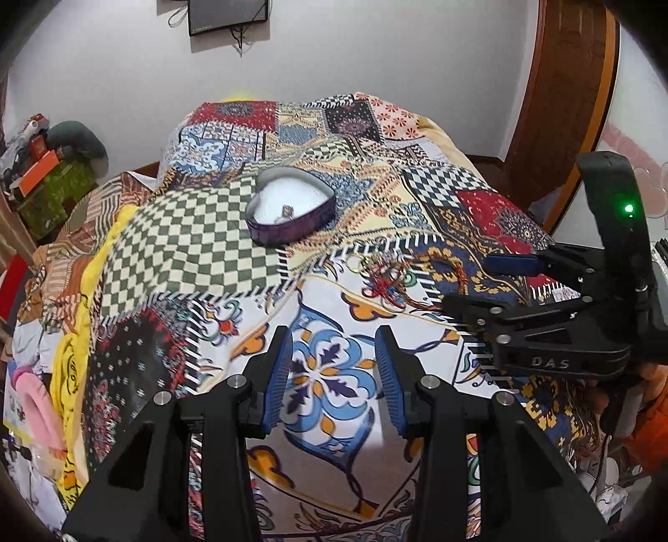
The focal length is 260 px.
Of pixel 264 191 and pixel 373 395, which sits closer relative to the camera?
pixel 373 395

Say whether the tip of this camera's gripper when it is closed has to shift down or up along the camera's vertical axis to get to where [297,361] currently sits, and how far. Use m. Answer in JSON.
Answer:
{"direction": "down", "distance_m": 0.023}

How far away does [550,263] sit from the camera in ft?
0.487

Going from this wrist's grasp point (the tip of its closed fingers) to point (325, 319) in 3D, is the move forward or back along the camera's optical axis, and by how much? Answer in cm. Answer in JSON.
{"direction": "forward", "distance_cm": 4.3}

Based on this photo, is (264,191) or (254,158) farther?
(254,158)

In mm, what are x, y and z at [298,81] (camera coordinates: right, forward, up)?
(-203, 1130, 1034)

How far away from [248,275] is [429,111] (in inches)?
69.56

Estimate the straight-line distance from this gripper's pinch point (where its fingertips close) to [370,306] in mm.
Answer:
61

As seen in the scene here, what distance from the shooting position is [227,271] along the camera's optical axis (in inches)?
9.70

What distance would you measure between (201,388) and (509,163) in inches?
93.56

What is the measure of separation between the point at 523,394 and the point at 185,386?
22.6 cm

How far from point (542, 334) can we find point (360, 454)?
113 mm

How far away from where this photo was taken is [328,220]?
0.288 m

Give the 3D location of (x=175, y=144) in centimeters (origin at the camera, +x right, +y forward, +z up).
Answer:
(-37.0, 45.8, 28.8)

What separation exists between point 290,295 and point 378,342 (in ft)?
0.365

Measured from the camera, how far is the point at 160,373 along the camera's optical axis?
0.157 m

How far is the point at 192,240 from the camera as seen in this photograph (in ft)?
0.863

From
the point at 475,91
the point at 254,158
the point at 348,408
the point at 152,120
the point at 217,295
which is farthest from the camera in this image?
the point at 475,91

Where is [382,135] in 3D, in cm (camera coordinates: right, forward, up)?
(12.9, 62.7, 36.6)

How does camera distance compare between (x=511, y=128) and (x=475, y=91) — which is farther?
(x=511, y=128)

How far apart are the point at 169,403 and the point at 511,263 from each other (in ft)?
0.786

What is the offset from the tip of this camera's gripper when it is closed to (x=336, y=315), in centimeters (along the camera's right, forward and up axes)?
(0.1, 4.7, 0.2)

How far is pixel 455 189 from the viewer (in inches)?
14.11

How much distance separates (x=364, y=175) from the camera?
0.340m

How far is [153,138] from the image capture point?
107.9 centimetres

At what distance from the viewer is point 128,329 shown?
7.39 inches

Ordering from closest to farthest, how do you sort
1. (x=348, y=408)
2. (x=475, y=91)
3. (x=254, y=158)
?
(x=348, y=408) → (x=254, y=158) → (x=475, y=91)
